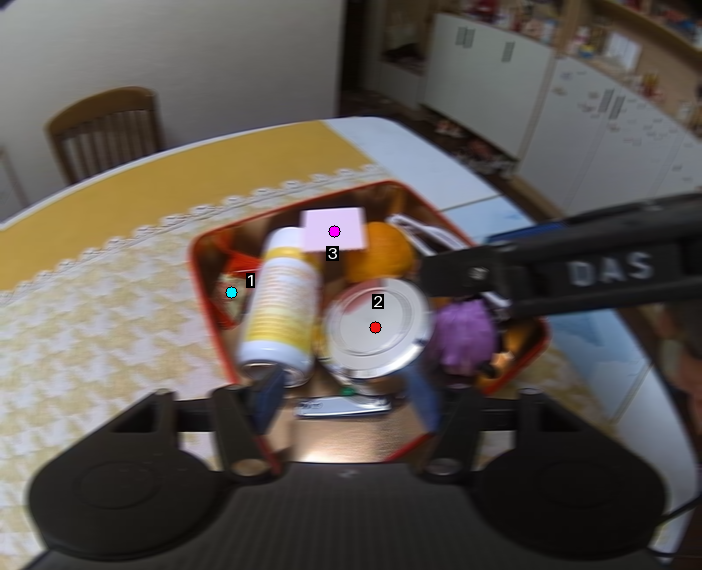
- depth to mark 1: 0.224 m
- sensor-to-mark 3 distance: 0.219 m
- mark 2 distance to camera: 0.195 m
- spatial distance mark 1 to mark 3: 0.084 m
